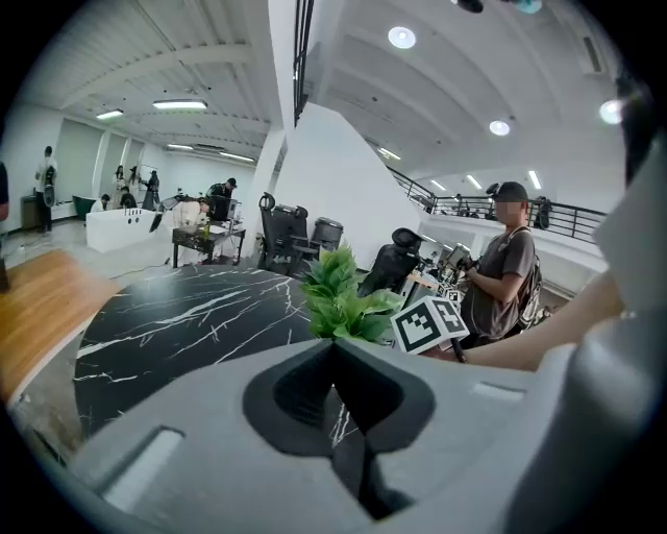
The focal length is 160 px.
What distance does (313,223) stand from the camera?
3.37m

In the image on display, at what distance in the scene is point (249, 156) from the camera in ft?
12.77

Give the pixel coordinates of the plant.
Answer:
(340,296)

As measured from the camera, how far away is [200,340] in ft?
0.86

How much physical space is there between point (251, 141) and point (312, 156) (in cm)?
183.2

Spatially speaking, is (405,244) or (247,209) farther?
(247,209)

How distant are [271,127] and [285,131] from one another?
247 mm

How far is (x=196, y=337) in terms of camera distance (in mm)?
262

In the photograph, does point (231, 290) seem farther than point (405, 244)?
No

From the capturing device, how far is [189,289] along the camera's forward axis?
0.39 m

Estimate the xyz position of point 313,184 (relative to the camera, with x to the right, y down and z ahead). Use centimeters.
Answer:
(-44.1, -174.9, 318.9)

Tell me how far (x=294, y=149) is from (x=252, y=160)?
2.01 metres

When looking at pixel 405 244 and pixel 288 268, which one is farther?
pixel 288 268

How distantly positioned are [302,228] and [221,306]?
78.78 inches

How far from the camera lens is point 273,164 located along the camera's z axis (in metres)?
2.32

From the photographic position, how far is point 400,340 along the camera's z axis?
0.19m

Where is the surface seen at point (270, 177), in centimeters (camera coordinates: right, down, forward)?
(-107.1, -147.3, 237.3)

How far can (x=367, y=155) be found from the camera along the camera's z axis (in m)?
3.30
